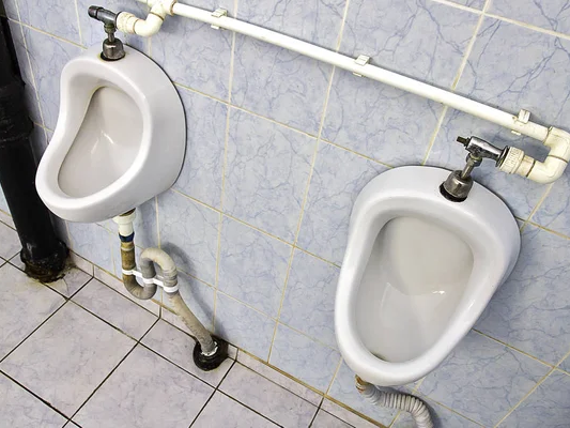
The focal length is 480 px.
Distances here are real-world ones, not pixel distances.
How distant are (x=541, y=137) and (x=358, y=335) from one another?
0.52 m

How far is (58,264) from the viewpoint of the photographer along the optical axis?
185 centimetres

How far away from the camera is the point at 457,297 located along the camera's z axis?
1.04 metres

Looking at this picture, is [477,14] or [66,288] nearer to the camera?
[477,14]

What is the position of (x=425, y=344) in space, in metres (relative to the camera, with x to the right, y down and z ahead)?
(0.32, 0.30, 1.09)

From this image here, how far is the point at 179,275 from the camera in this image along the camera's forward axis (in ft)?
5.33

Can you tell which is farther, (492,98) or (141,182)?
(141,182)

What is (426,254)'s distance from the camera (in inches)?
40.9

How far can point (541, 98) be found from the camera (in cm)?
80

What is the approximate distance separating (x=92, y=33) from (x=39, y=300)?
1.07 meters

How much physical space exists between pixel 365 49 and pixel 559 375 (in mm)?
855

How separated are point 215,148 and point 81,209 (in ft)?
1.16

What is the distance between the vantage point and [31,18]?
1258 mm

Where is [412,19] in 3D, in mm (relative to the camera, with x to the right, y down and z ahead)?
(217, -332, 818)

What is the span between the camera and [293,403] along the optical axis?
162cm

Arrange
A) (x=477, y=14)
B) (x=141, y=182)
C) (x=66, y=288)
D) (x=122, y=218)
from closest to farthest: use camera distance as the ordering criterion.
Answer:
(x=477, y=14), (x=141, y=182), (x=122, y=218), (x=66, y=288)

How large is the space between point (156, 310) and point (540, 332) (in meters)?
1.29

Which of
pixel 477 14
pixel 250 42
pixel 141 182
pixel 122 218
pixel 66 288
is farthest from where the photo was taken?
pixel 66 288

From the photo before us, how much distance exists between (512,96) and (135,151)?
916 mm

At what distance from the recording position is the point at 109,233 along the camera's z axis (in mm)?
1690

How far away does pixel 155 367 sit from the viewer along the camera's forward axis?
165 centimetres

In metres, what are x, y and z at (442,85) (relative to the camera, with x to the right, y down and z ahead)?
(0.28, -0.23, 0.86)

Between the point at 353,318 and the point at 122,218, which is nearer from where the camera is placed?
the point at 353,318
